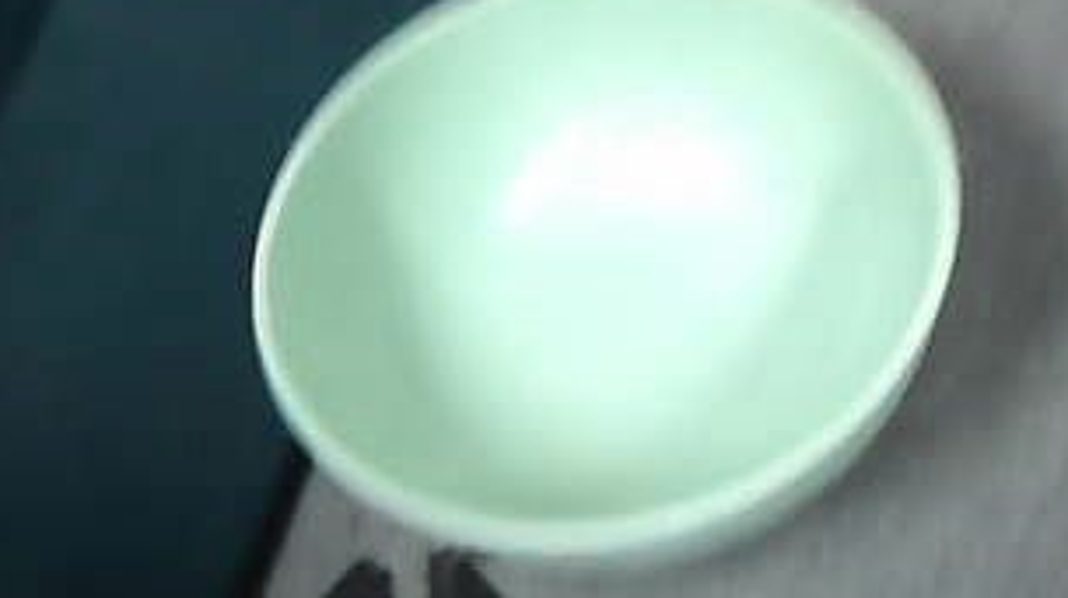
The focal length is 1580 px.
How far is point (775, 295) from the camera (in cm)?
34.6
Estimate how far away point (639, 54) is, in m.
0.35
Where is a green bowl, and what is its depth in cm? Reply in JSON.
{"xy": [611, 250], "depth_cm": 36.9}
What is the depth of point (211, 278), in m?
0.39
